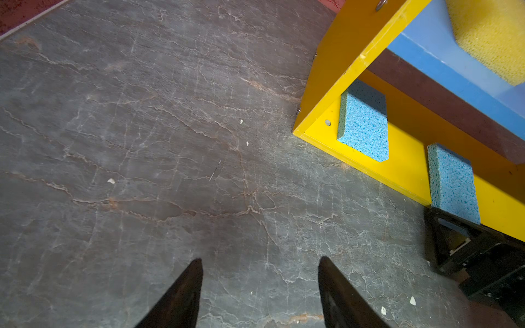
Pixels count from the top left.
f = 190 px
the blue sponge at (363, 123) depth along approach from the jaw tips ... 0.200 m.
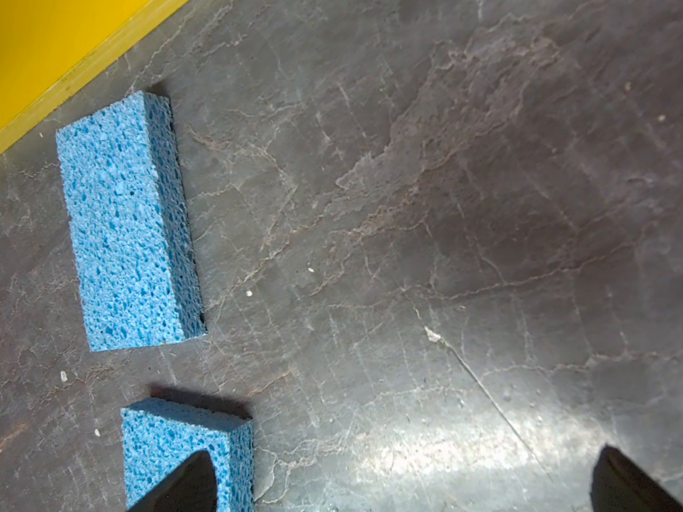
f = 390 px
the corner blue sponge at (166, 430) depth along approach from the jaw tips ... 0.079 m.
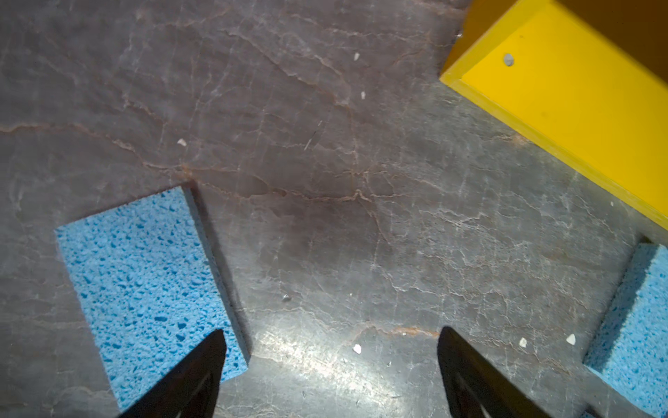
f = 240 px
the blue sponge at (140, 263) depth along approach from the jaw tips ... 0.060 m.
